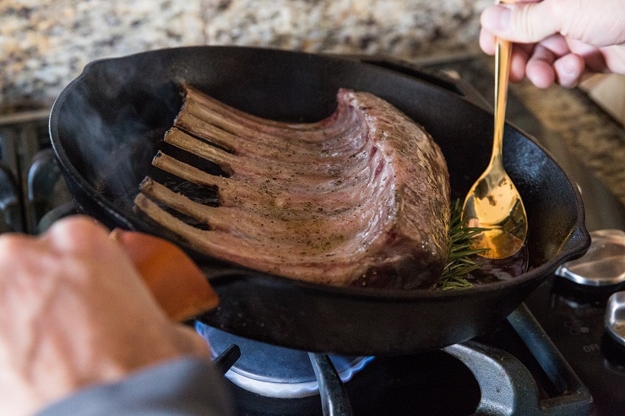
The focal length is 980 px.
**From this vantage point, how far off is the rosemary sprig at pixel [459, 252]?
A: 29.0 centimetres
B: 54.7 centimetres
C: 15.4 centimetres
D: 103.1 centimetres**
B

